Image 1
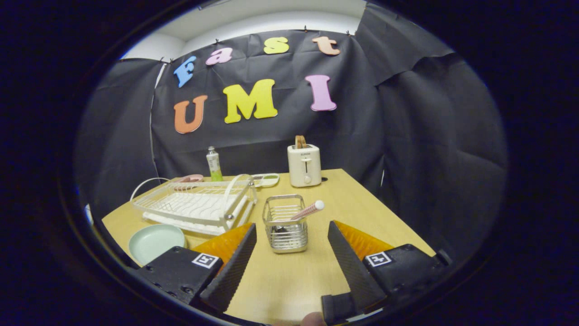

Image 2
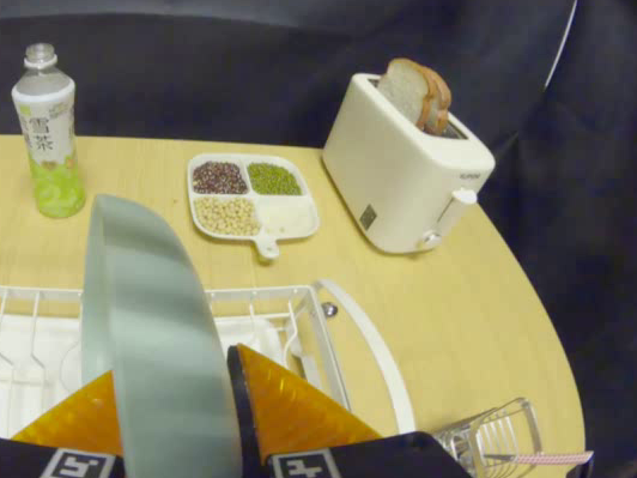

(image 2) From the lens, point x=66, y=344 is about 28 centimetres away.
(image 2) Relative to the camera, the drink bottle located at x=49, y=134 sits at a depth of 29 centimetres.
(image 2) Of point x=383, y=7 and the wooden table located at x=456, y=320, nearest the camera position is the wooden table located at x=456, y=320.
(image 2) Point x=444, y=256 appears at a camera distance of 53 centimetres.
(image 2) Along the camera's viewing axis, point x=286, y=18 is 50 centimetres out.
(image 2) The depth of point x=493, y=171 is 95 centimetres.
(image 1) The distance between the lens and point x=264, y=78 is 74 centimetres.
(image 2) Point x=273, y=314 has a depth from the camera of 38 centimetres.
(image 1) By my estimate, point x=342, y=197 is 44 centimetres from the camera.
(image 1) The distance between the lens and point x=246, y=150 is 83 centimetres.
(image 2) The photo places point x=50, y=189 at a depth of 33 centimetres.
